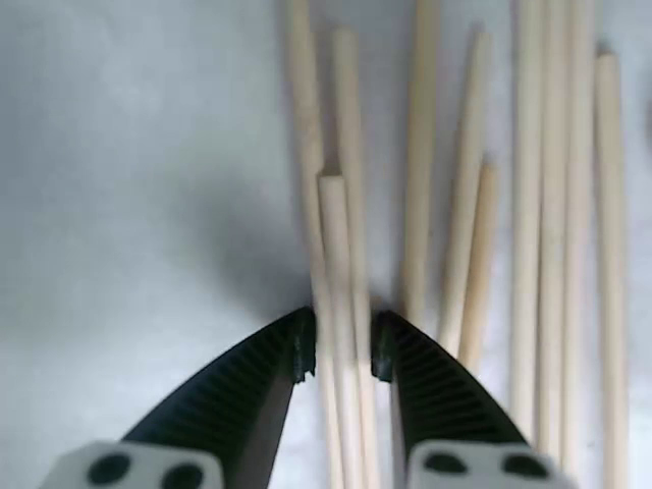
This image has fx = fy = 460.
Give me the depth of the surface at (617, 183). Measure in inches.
5 inches
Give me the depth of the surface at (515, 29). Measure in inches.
5 inches
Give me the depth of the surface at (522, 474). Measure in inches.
3 inches
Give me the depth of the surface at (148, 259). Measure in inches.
5 inches
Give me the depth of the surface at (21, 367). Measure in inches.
6 inches
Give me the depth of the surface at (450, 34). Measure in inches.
5 inches
